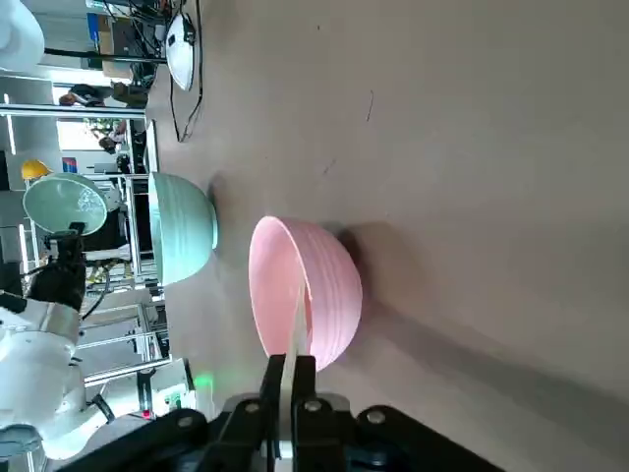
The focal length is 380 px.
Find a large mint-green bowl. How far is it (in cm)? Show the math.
Position in the image: (184, 225)
Edges: (178, 177), (189, 275)
Size in the image = √((189 - 178)² + (275 - 177)²) = 99 px
True size ≈ 16.3 cm
Depth = focal length · true size / size in the image = 380 · 16.3 / 99 = 62.6 cm
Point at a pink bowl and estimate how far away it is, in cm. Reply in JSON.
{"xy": [332, 309], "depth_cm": 23.2}
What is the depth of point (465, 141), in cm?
18.4
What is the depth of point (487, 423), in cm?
18.7
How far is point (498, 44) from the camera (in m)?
0.164
